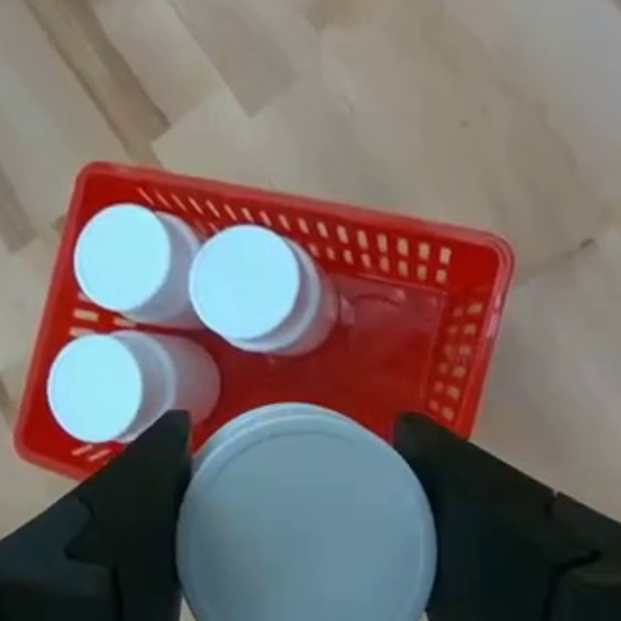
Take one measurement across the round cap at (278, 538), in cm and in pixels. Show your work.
True size ~ 3.4 cm
Endpoints: (177, 538), (433, 538)
Apparent size = 433 - 177 = 256 px
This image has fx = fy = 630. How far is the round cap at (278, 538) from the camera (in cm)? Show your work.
Depth = focal length * true size / apparent size = 630 * 3.4 / 256 = 8.4 cm
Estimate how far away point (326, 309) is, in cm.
22.8
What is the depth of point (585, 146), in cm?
23.6
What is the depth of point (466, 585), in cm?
7.9
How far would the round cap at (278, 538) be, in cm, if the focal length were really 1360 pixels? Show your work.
Depth = focal length * true size / apparent size = 1360 * 3.4 / 256 = 18.1 cm
